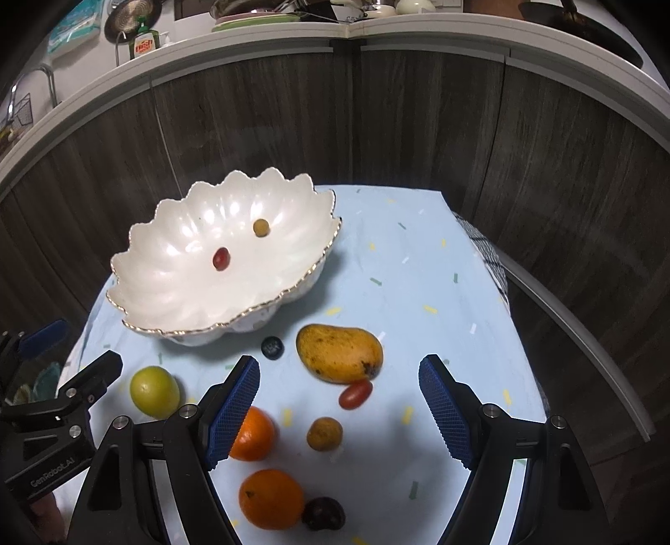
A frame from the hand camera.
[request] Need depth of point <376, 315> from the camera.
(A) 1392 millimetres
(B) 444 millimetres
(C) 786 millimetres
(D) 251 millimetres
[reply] D
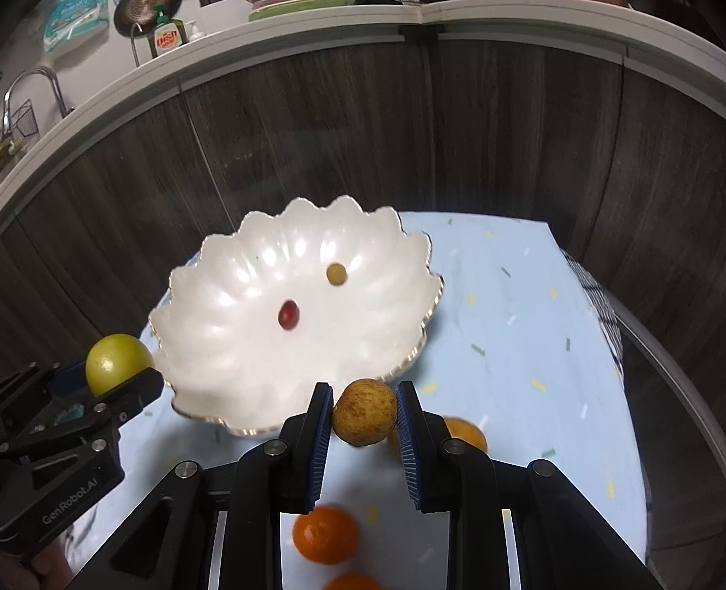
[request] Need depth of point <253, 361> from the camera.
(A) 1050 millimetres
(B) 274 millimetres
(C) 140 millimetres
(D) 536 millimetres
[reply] B
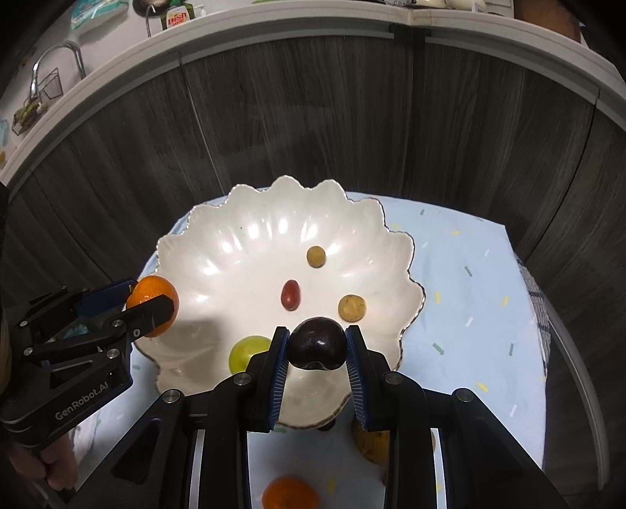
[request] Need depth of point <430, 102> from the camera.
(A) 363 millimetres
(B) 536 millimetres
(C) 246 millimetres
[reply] A
